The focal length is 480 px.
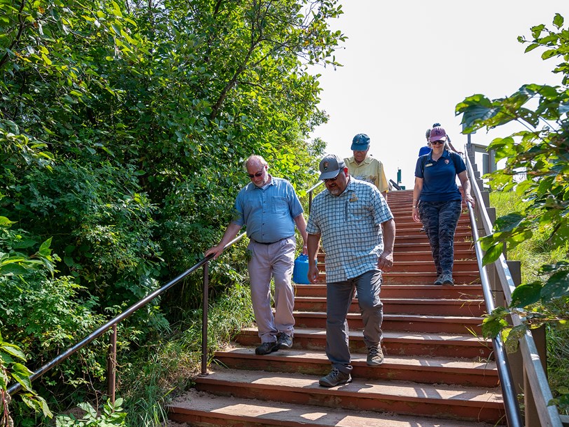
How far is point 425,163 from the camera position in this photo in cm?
540

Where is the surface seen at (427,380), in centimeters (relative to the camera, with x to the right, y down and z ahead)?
(110, 129, 363)

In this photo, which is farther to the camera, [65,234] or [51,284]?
[65,234]

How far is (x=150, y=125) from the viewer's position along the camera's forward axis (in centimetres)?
506

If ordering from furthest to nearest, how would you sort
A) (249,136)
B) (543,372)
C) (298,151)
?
(298,151), (249,136), (543,372)

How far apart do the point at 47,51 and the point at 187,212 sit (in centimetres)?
210

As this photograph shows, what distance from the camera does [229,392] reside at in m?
3.92

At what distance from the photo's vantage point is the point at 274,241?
4406 millimetres

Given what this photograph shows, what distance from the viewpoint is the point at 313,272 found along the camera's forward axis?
4.29 meters

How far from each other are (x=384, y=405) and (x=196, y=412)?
55.7 inches

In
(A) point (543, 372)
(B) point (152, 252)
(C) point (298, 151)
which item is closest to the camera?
(A) point (543, 372)

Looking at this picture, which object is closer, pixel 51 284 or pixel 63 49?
pixel 51 284

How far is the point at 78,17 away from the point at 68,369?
261 cm

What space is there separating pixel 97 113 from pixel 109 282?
189 centimetres

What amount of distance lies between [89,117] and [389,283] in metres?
3.85

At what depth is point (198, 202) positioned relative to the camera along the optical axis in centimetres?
503

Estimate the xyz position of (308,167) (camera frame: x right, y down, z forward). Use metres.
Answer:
(0.48, -0.93, 10.01)

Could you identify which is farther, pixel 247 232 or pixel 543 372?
pixel 247 232

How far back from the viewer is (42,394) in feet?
11.7

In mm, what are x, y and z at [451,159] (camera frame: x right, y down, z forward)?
(1818, -574, 5325)

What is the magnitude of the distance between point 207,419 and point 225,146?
10.4 ft

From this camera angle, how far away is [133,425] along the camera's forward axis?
3370 mm

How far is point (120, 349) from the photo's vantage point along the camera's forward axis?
3879 millimetres
